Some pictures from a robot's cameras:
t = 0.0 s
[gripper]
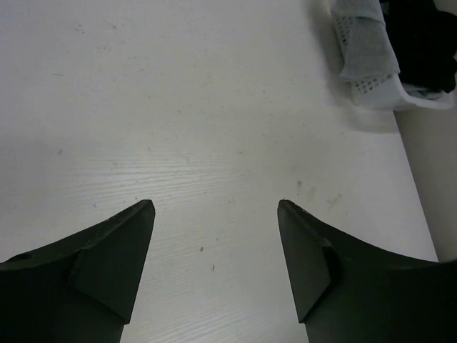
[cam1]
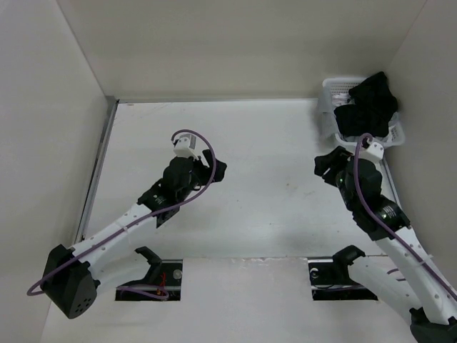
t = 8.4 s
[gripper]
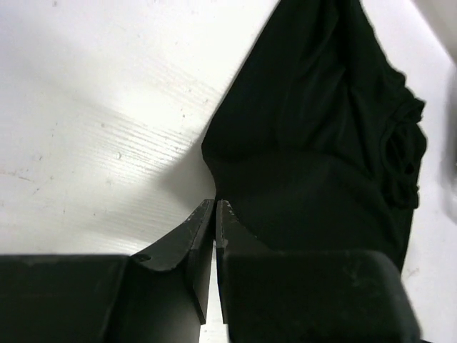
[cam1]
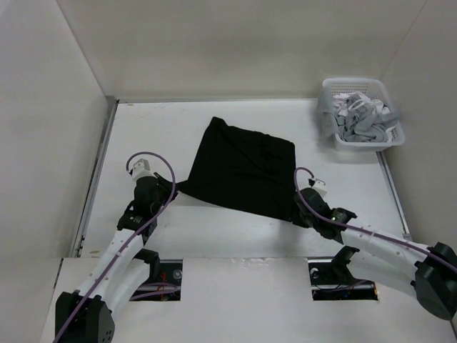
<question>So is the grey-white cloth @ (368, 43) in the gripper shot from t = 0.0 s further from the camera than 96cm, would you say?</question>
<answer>no</answer>
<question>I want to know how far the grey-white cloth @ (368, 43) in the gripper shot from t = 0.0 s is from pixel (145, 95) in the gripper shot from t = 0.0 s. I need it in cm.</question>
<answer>Straight line: 41.8cm.</answer>
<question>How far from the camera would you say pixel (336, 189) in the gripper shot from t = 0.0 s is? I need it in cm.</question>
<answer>Close to 49.5cm.</answer>
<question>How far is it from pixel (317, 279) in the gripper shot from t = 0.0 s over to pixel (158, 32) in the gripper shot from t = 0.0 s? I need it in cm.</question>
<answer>Roughly 38.5cm.</answer>
